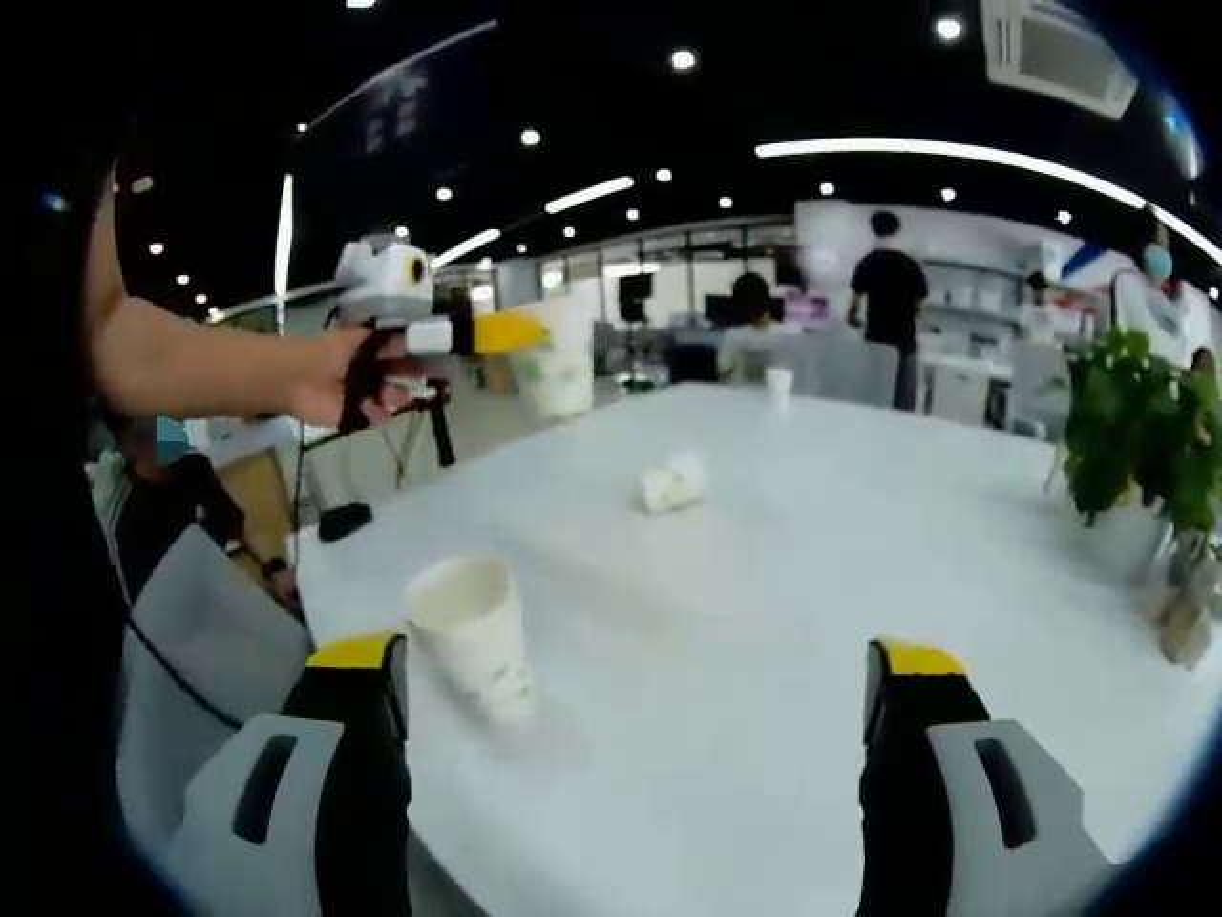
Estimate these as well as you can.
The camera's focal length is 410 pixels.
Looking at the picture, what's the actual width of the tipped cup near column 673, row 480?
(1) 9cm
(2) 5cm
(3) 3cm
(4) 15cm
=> 1
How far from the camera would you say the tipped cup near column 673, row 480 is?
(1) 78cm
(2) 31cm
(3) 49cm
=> 3
